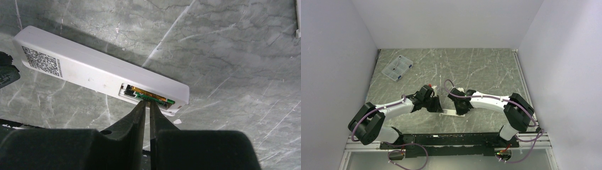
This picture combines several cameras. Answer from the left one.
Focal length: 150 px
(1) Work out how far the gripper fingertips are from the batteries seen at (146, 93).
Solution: It's 0.012 m.
